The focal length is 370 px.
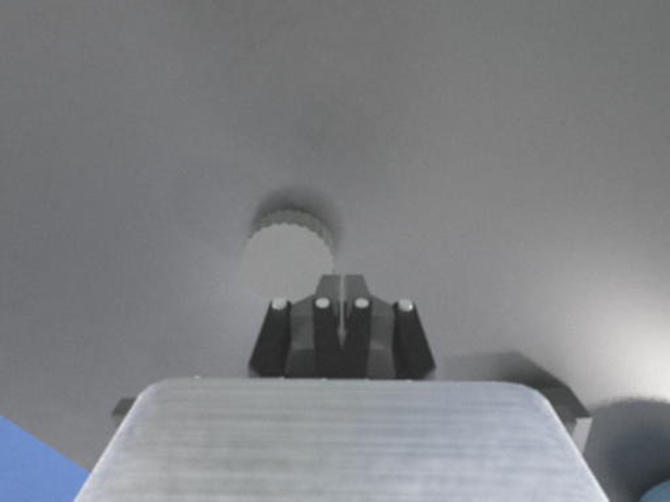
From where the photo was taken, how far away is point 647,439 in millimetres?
330

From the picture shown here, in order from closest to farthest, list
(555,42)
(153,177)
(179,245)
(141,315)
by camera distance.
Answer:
(555,42)
(153,177)
(179,245)
(141,315)

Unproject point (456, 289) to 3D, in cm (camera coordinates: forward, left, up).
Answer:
(25.9, -8.4, -2.7)

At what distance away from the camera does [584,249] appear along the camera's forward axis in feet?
0.806

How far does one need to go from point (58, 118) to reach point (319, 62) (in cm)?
14.9

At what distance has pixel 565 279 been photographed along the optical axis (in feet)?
0.840

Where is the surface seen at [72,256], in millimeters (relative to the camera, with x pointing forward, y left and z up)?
(246, 174, -4)

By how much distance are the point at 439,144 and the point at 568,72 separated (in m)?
0.075

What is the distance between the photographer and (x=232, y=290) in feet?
0.849

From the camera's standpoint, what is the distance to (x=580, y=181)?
22.5cm

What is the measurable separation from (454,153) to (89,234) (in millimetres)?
233

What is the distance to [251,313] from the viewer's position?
26.7 cm

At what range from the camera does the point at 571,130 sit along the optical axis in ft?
0.696

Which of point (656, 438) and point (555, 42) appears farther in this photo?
point (656, 438)

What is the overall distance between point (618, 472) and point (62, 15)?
0.544 meters

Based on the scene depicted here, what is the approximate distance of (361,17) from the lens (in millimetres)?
187

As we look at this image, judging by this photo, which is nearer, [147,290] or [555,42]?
[555,42]
